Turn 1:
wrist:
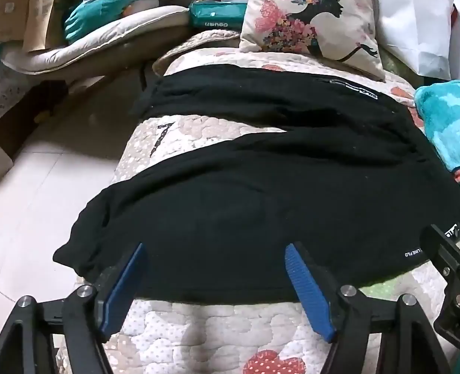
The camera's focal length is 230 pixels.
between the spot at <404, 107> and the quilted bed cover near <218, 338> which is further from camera spot at <404, 107>
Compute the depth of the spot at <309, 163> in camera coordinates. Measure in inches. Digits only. 10
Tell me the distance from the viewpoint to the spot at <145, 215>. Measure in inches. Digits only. 8
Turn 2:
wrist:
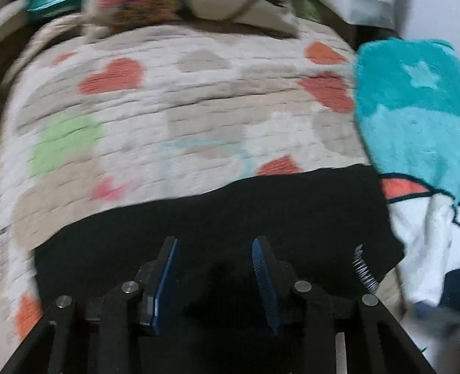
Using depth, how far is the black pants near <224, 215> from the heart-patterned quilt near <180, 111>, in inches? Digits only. 5
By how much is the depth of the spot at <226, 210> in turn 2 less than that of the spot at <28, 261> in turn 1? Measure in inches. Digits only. 10
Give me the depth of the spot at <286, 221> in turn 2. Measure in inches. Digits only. 8
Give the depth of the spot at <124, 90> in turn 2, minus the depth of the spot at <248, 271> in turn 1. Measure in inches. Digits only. 3
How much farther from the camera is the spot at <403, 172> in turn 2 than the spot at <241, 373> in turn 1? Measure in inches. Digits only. 4
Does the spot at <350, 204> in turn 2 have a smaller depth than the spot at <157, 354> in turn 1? No
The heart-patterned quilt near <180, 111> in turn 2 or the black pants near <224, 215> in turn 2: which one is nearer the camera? black pants
